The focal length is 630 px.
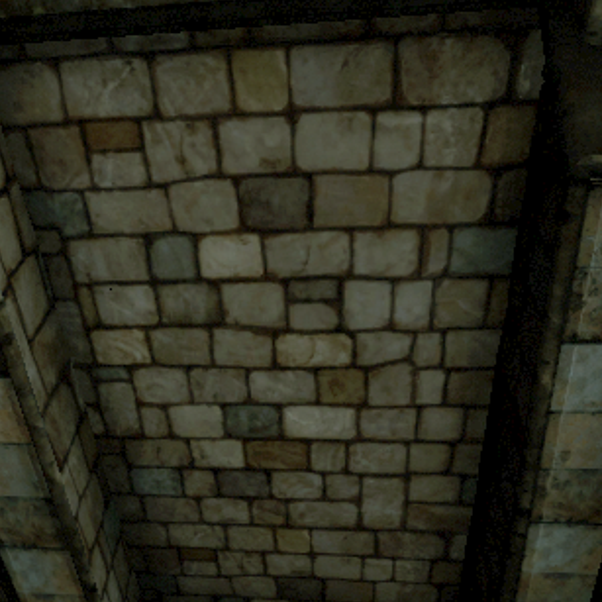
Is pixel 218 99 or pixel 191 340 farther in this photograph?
pixel 191 340

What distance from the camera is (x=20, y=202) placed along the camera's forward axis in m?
3.73

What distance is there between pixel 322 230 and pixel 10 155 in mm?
1954

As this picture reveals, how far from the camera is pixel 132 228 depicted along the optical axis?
3.89 meters

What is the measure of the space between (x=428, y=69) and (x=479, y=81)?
0.28m

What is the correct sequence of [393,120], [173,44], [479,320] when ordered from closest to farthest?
[173,44], [393,120], [479,320]

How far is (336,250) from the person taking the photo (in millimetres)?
3958

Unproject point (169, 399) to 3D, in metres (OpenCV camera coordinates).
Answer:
(-1.02, 0.73, 4.74)

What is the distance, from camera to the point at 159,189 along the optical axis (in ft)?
12.3

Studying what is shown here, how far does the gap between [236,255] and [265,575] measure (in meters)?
3.50

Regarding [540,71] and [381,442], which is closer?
[540,71]

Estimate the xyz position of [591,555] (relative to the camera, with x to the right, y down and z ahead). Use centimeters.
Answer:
(176, 156, 419)

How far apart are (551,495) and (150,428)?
285 cm

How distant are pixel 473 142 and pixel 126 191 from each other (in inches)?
80.6

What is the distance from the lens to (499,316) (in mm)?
4231

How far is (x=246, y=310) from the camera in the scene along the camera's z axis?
425 centimetres

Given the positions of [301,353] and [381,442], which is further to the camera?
[381,442]

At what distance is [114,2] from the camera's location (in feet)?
9.81

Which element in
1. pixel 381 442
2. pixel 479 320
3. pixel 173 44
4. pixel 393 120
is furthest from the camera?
pixel 381 442

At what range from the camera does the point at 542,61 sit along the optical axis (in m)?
3.29

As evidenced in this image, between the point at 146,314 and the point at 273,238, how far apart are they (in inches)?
43.1

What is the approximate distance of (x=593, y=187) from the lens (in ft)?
9.78

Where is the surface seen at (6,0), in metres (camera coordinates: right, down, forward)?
(-1.51, -1.54, 2.98)
